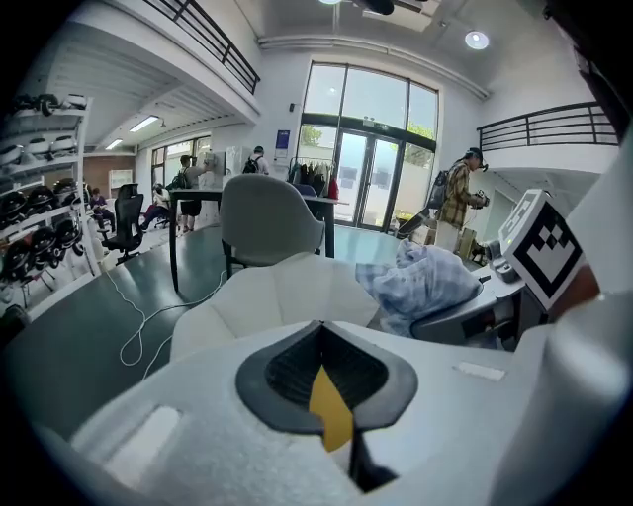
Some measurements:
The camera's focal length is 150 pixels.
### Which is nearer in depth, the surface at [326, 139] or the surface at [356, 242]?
the surface at [356, 242]

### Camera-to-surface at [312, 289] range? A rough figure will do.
approx. 55 cm

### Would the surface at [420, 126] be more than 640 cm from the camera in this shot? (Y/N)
N

